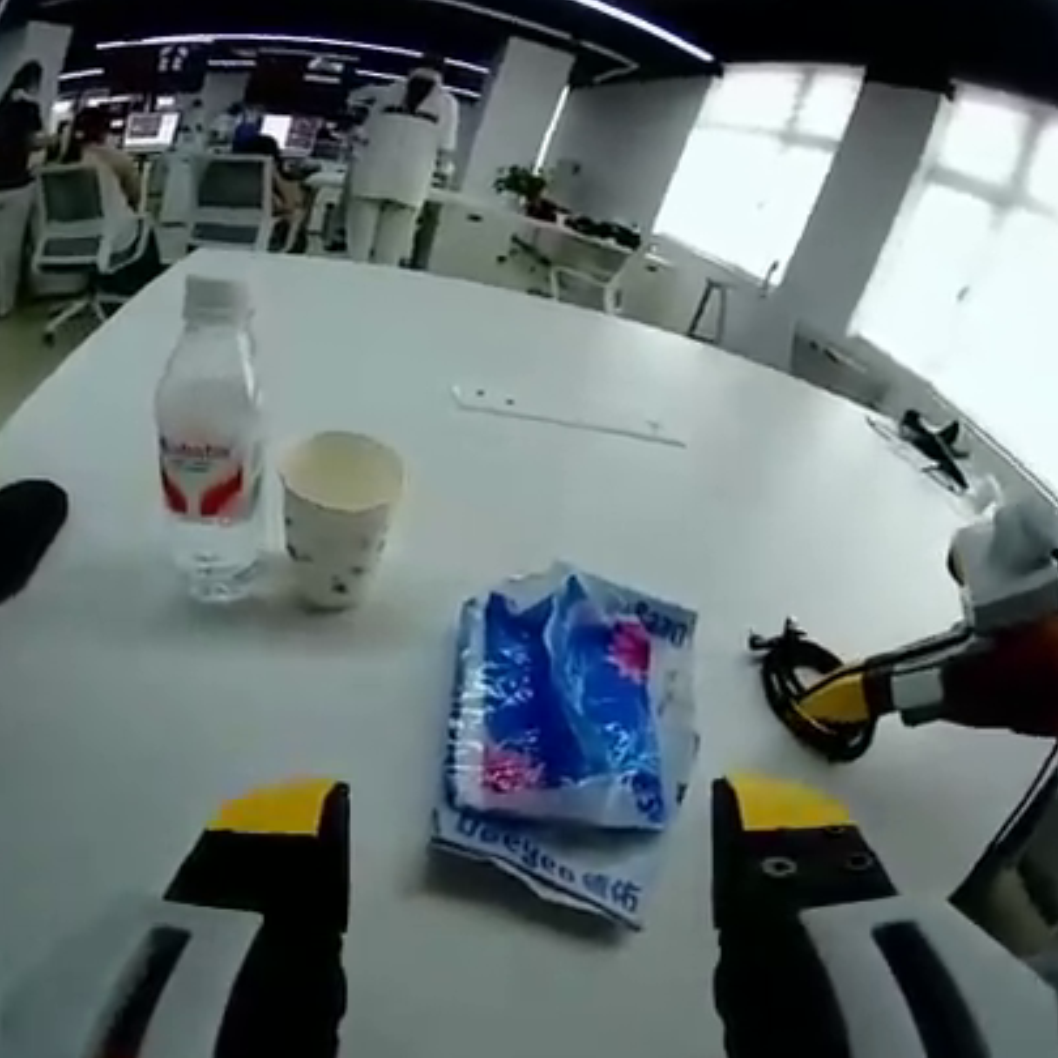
Query: Hey, quick one: which is bigger in the real world, the white-and-blue tissue packet or the paper cup?
Result: the white-and-blue tissue packet
Query: Which way must the white-and-blue tissue packet move to reach the paper cup, left or right?
Result: left
Query: Does the white-and-blue tissue packet need to move down or up in the image so that it reaches the paper cup?
Result: up
